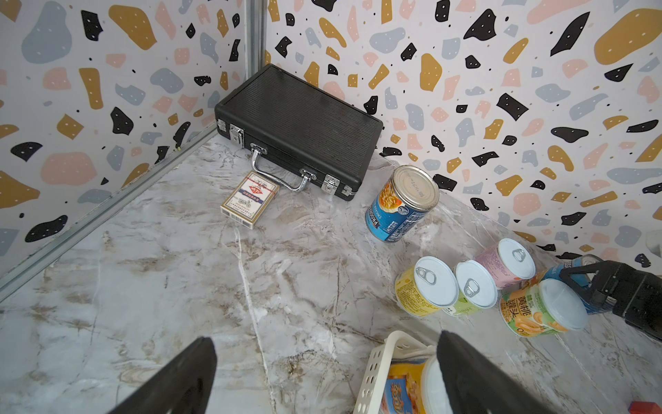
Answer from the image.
finger-to-flat card packet near <250, 198> gap: 32.9 cm
